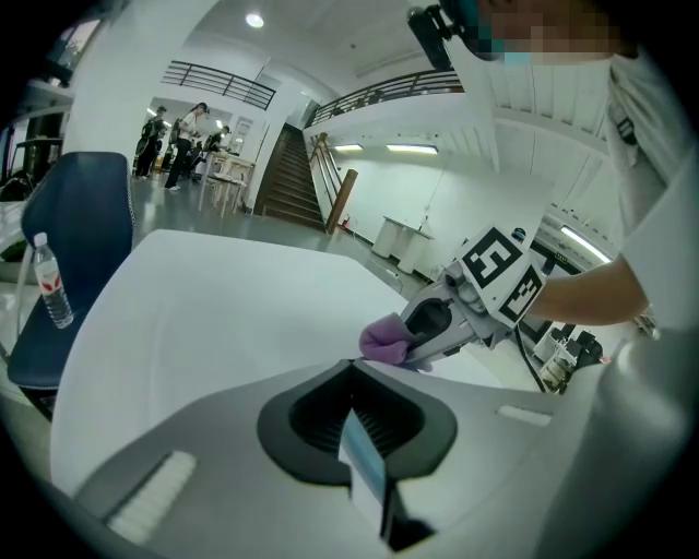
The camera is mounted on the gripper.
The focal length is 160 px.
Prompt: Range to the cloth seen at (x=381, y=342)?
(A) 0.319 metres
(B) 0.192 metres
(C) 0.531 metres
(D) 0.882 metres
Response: B

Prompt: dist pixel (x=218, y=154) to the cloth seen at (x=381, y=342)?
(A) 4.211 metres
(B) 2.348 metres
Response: B

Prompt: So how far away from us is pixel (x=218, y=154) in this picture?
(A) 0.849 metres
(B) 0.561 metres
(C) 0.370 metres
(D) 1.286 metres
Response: D

